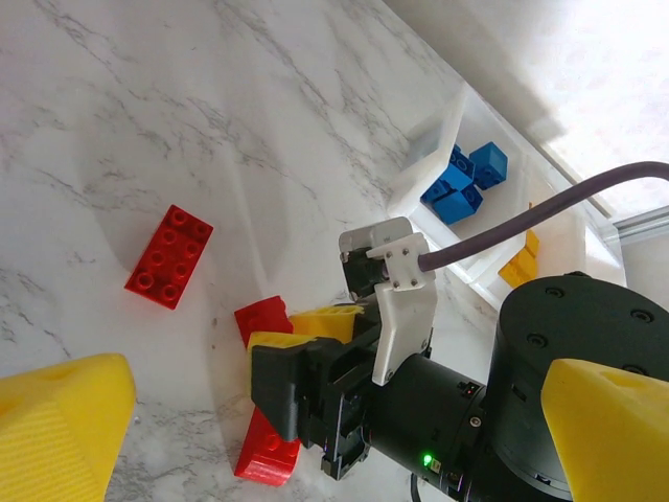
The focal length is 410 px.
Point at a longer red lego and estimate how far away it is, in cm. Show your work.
Position in the image: (163, 271)
Endpoints: (149, 298), (191, 214)
Size in the image = √((191 − 149)² + (298 − 214)²) = 94 px
Physical size ≈ 6.1 cm
Distance from the camera = focal length × physical size / size in the image = 410 × 6.1 / 94 = 26.6 cm
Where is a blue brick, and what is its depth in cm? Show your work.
Position in the image: (491, 161)
Endpoints: (479, 147), (497, 183)
Size in the image = √((497 − 479)² + (183 − 147)²) = 40 px
Physical size ≈ 4.7 cm
Distance from the camera = focal length × physical size / size in the image = 410 × 4.7 / 40 = 48.2 cm
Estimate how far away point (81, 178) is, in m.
0.258
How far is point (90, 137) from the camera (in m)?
0.269
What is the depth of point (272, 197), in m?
0.342
